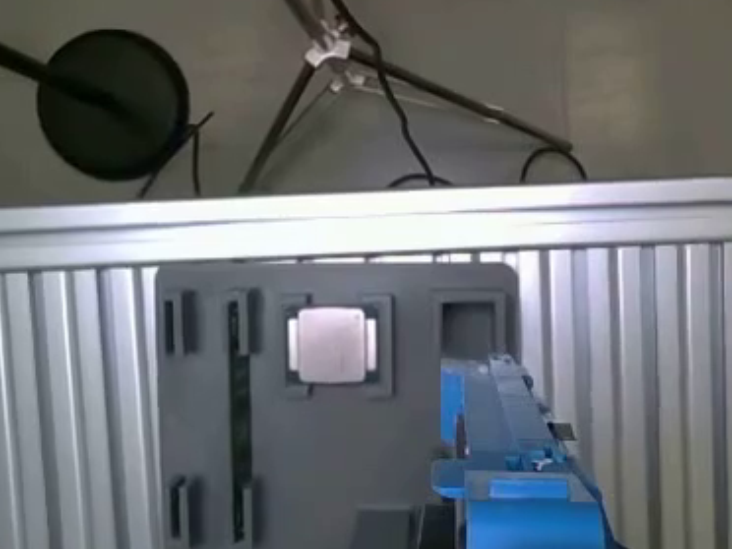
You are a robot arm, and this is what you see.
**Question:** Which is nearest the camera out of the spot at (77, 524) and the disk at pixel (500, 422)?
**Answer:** The disk at pixel (500, 422)

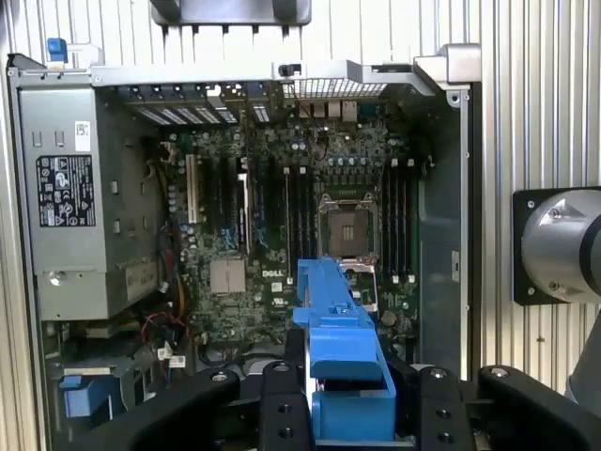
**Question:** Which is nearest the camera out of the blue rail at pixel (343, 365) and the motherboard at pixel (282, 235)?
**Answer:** The blue rail

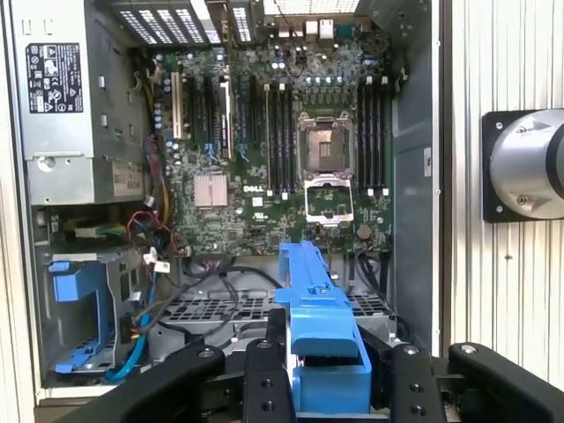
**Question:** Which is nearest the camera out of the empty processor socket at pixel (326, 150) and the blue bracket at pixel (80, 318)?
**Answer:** The blue bracket

